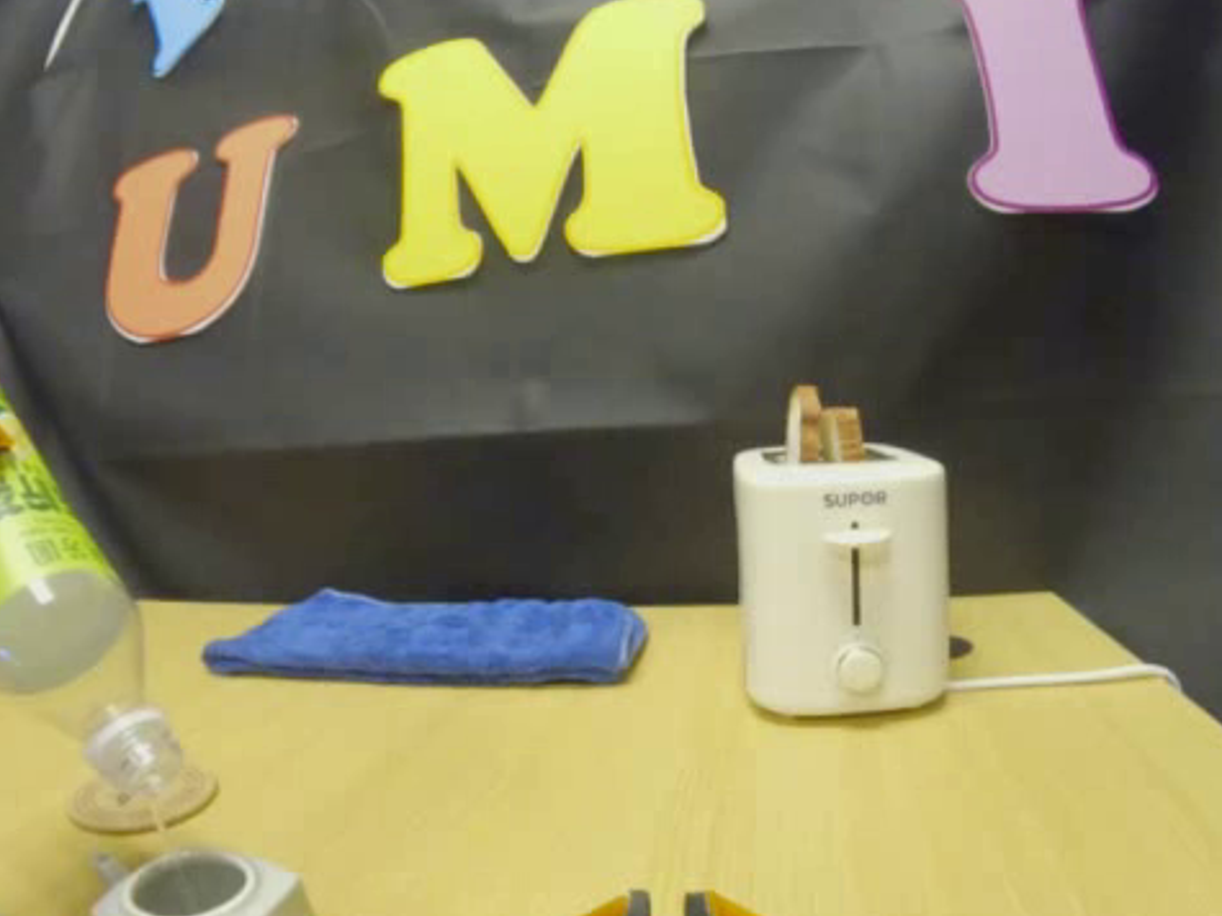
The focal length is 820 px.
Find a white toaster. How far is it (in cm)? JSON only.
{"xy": [839, 526], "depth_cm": 45.4}
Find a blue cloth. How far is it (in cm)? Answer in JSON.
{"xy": [474, 641], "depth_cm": 60.7}
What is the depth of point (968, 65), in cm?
54.7
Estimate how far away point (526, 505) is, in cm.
74.9
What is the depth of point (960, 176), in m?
0.579
